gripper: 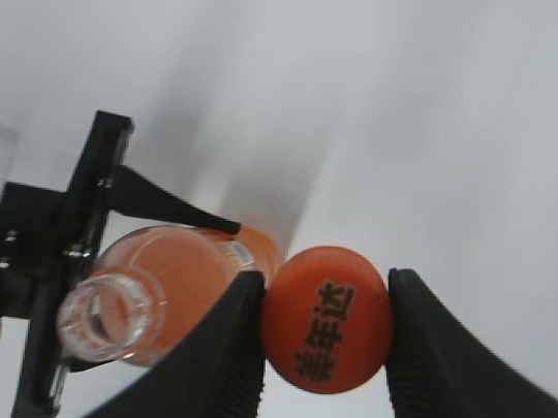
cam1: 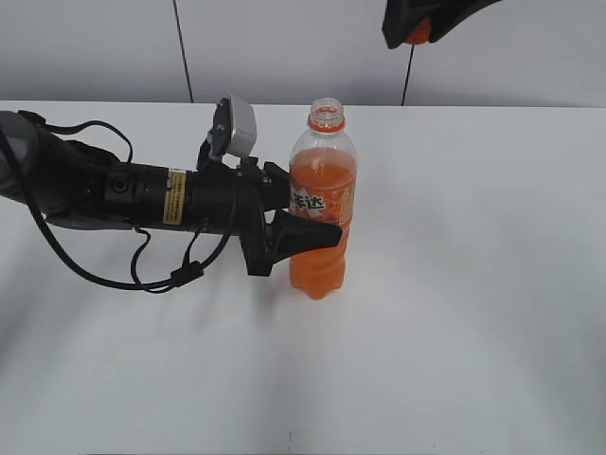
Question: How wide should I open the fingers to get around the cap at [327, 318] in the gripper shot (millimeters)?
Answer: 27

